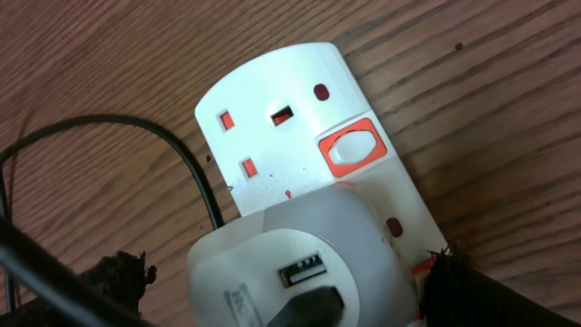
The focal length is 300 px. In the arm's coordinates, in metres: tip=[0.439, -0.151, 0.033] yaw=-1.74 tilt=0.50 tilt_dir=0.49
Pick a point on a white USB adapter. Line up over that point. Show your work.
White USB adapter: at (273, 250)
Where the gripper would land: (287, 270)
Error right in the picture ~ 0.000 m
Error up in the picture ~ 0.012 m
Picture right, in the arm's axes = (cos(yaw), sin(yaw)) = (cos(-1.74), sin(-1.74)) = (-0.168, -0.986)
Picture up, in the arm's axes = (-sin(yaw), cos(yaw)) = (0.986, -0.168)
Move = error right * picture right + error up * picture up = 0.000 * (-0.168, -0.986) + 0.012 * (0.986, -0.168) = (0.012, -0.002) m
Goal = tip + move = (0.439, -0.151) + (0.012, -0.002) = (0.451, -0.153) m
Length of the move = sqrt(0.012**2 + (-0.002)**2) = 0.012 m
Lined up before the move (within 0.02 m)? 0.012 < 0.02, so yes
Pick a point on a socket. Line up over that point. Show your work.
Socket: at (273, 101)
Where the gripper would land: (287, 270)
Error right in the picture ~ -0.013 m
Error up in the picture ~ 0.059 m
Picture right, in the arm's axes = (cos(yaw), sin(yaw)) = (cos(-1.74), sin(-1.74)) = (-0.168, -0.986)
Picture up, in the arm's axes = (-sin(yaw), cos(yaw)) = (0.986, -0.168)
Move = error right * picture right + error up * picture up = -0.013 * (-0.168, -0.986) + 0.059 * (0.986, -0.168) = (0.060, 0.003) m
Goal = tip + move = (0.439, -0.151) + (0.060, 0.003) = (0.499, -0.148) m
Length of the move = sqrt(0.060**2 + 0.003**2) = 0.060 m
Lined up before the move (within 0.02 m)? 0.060 >= 0.02, so no
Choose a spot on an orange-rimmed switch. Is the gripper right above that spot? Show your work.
Orange-rimmed switch: at (353, 147)
Where the gripper would land: (287, 270)
Error right in the picture ~ 0.017 m
Error up in the picture ~ 0.041 m
Picture right, in the arm's axes = (cos(yaw), sin(yaw)) = (cos(-1.74), sin(-1.74)) = (-0.168, -0.986)
Picture up, in the arm's axes = (-sin(yaw), cos(yaw)) = (0.986, -0.168)
Move = error right * picture right + error up * picture up = 0.017 * (-0.168, -0.986) + 0.041 * (0.986, -0.168) = (0.038, -0.024) m
Goal = tip + move = (0.439, -0.151) + (0.038, -0.024) = (0.477, -0.175) m
Length of the move = sqrt(0.038**2 + (-0.024)**2) = 0.045 m
Lined up (within 0.02 m)? 0.045 >= 0.02, so no
